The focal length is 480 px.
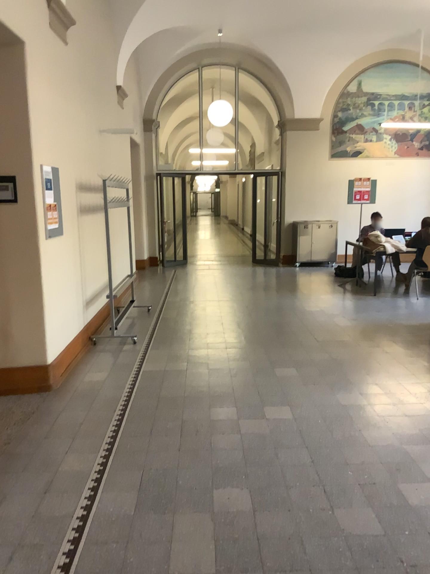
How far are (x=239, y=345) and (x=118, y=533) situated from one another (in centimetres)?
282

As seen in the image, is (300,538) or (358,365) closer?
(300,538)

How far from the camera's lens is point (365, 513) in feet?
7.72

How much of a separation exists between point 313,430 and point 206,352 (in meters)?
1.75

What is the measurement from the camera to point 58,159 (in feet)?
13.6

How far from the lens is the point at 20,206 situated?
12.1ft

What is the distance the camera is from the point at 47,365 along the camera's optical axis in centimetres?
390

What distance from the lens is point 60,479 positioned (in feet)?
8.68

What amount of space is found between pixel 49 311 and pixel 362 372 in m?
2.73

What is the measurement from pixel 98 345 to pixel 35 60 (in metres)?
2.70

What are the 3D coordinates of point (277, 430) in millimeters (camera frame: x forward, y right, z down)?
(3178, 424, 997)

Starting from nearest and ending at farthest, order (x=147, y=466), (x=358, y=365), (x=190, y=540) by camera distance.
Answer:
(x=190, y=540)
(x=147, y=466)
(x=358, y=365)

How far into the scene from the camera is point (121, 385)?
12.9 ft

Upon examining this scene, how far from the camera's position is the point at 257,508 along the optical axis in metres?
2.39

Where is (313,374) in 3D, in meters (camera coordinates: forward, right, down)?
(4.14, 0.86, 0.81)

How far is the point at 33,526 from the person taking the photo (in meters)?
2.28

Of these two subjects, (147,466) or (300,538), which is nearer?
(300,538)

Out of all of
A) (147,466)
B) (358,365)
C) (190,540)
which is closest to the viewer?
(190,540)

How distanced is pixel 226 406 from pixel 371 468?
117 centimetres

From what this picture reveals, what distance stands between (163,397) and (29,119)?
235 centimetres

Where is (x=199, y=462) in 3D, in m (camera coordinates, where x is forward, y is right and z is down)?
(2.81, -0.09, 1.07)

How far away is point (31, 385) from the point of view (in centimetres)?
386
